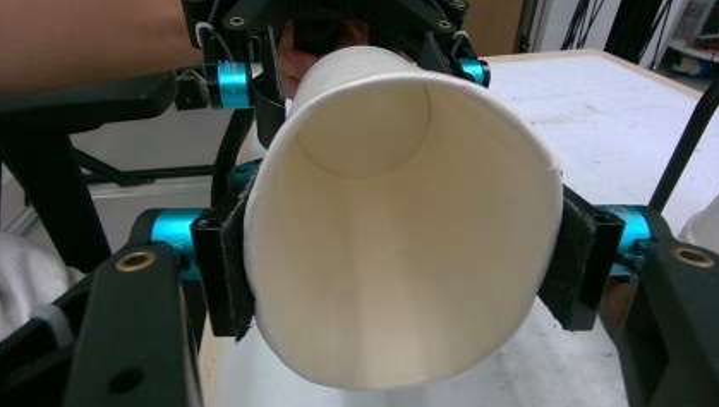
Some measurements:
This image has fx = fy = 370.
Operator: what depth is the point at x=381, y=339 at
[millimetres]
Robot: 100
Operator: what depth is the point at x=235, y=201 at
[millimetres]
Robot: 85
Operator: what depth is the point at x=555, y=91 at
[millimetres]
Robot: 459
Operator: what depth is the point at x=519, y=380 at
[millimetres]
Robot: 180
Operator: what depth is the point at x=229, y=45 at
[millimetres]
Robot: 138
